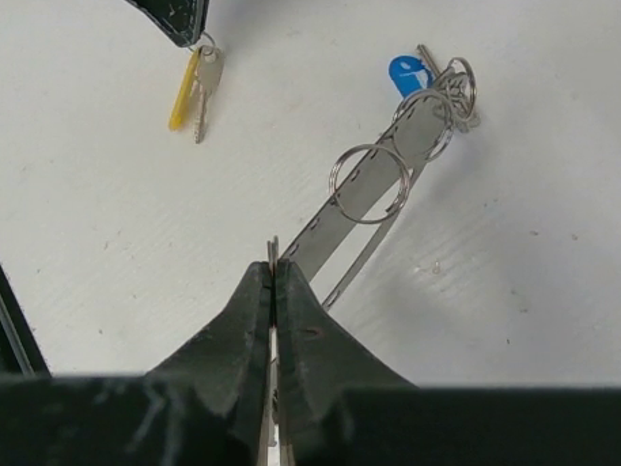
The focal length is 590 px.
[request] I want to know how far the spot at pixel <417, 325> is from the camera. No need to be exact. Tell me briefly.
[reply] The depth is 29cm.
[request] distance from camera to the spot at pixel <184, 117>? No need to be exact. Tell me briefly.
[reply] Around 33cm.
[request] Please report how much more distance separates the camera from the spot at pixel <564, 207> than from the spot at pixel <374, 166>. No need to be exact. Tell me briefly.
[reply] It's 10cm deeper.
[request] Give me the range from the camera to the spot at pixel <555, 196>. No need to be exact. Tell me briefly.
[reply] Somewhere near 28cm.
